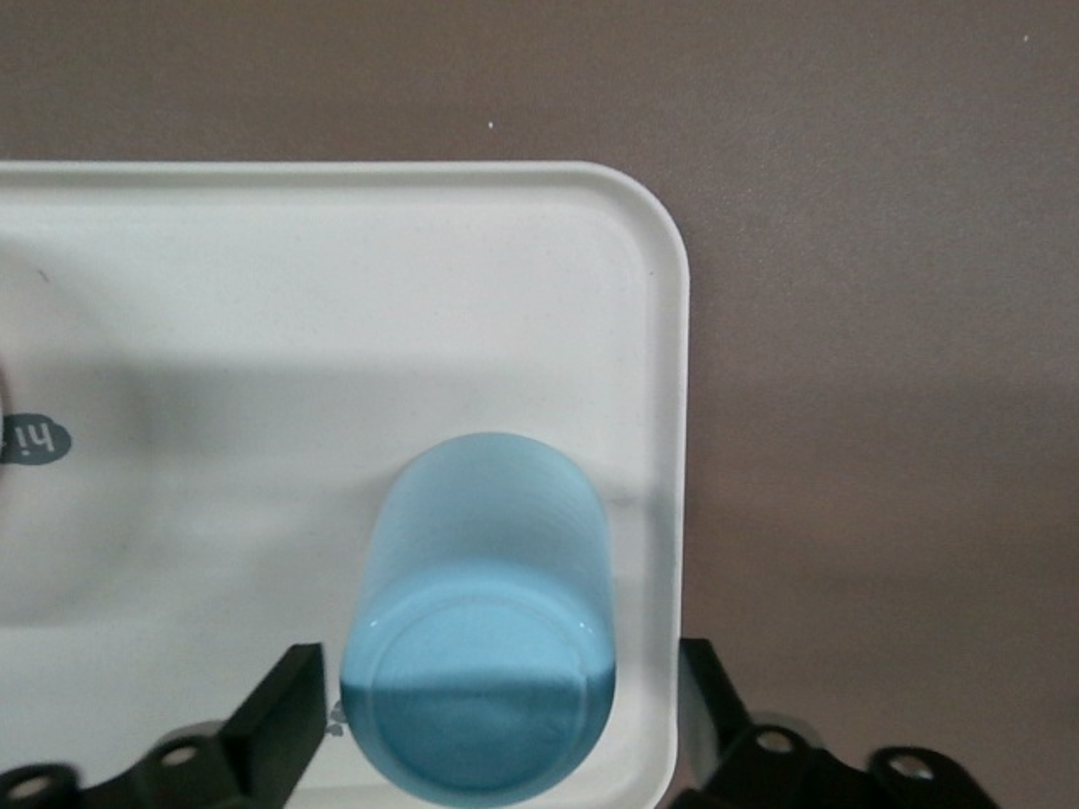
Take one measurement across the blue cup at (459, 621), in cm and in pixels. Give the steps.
Physical span ≈ 5.2 cm
Edge pixels: (353, 621), (612, 621)
Apparent span = 612 - 353 = 259 px
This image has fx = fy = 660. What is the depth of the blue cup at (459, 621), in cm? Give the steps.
Depth = focal length * physical span / apparent span = 660 * 5.2 / 259 = 13.3 cm
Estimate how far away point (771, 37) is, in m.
0.19
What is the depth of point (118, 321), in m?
0.19
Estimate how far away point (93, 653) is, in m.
0.21
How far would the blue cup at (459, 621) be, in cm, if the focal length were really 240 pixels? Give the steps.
Depth = focal length * physical span / apparent span = 240 * 5.2 / 259 = 4.8 cm
